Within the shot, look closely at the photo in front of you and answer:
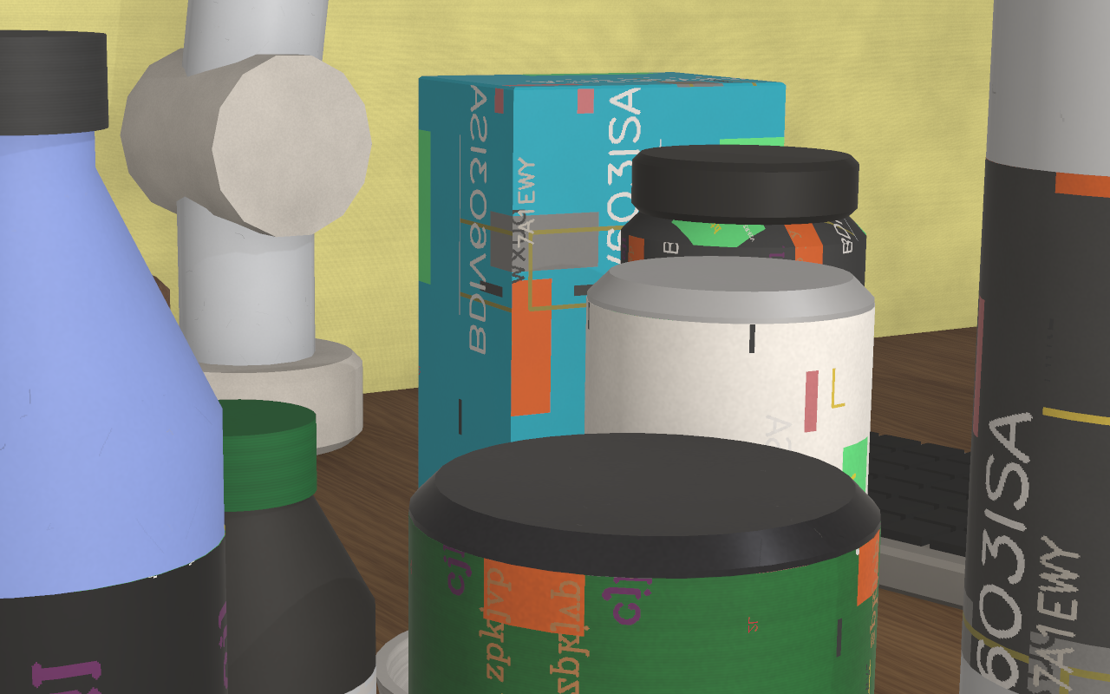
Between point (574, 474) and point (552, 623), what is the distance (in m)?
0.039

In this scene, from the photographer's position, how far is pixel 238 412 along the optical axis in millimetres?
362

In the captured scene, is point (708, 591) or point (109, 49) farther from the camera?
point (109, 49)

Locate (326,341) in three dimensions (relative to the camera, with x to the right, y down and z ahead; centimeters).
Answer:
(-9.5, -0.2, 85.8)

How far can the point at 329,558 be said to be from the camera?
1.167ft

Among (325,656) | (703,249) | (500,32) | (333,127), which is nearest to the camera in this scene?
(325,656)

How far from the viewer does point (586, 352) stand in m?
0.380

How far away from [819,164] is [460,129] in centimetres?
13.4

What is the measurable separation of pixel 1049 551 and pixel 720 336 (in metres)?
0.109

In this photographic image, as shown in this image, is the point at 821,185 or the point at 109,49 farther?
the point at 109,49

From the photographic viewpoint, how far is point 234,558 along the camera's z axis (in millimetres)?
345

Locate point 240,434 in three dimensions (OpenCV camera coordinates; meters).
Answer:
(-0.053, 0.015, 0.345)

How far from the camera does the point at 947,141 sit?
1.089 m

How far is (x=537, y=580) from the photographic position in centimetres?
29.3

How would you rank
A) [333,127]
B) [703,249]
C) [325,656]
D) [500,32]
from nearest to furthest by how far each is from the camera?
[325,656], [703,249], [333,127], [500,32]

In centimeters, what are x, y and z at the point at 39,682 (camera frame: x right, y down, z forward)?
(-6.8, 4.4, 27.3)

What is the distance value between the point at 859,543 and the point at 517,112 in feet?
0.941

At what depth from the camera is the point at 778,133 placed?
613 mm

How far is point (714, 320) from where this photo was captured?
0.356 m

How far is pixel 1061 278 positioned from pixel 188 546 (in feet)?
0.666

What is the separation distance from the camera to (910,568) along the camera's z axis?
2.072ft

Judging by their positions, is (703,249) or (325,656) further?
(703,249)

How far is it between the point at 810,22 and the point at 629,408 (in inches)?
27.27
